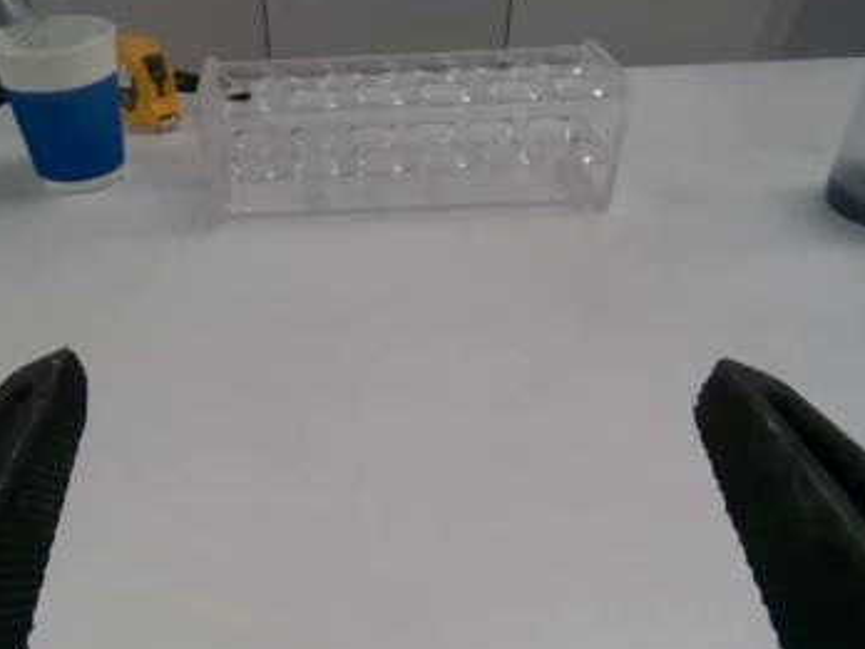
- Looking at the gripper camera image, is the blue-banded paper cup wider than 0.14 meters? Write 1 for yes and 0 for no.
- 0
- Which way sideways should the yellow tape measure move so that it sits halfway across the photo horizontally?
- Right
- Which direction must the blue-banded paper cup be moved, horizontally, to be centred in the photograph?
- Right
